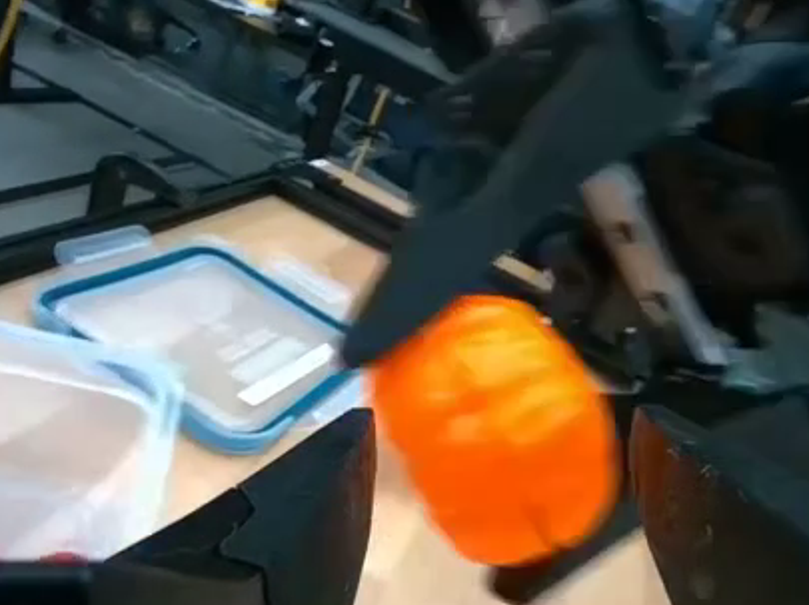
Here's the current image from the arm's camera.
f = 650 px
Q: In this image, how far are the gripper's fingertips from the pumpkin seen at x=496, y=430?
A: About 1.0cm from the pumpkin seen at x=496, y=430.
